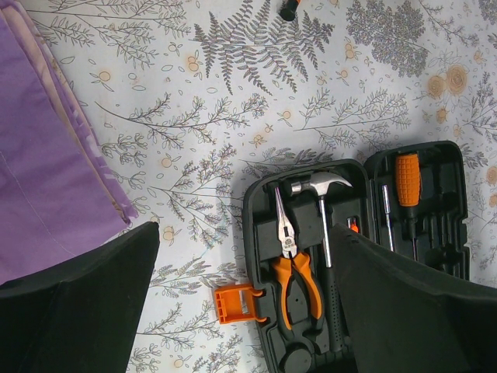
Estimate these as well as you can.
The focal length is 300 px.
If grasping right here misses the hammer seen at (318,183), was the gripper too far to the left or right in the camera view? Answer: left
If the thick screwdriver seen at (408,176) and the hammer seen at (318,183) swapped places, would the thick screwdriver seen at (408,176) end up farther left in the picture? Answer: yes
